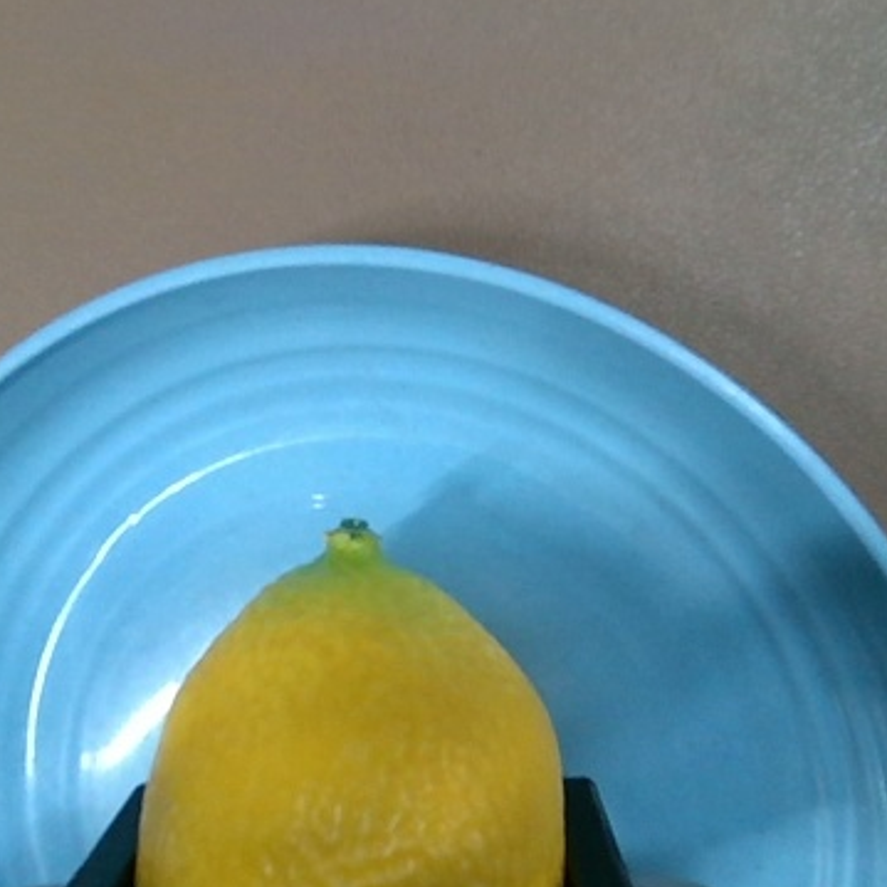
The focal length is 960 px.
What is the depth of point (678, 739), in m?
0.153
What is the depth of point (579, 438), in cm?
14.8
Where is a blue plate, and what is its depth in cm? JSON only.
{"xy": [732, 648], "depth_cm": 14.9}
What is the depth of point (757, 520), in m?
0.142
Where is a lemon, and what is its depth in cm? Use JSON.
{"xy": [354, 846], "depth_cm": 10.7}
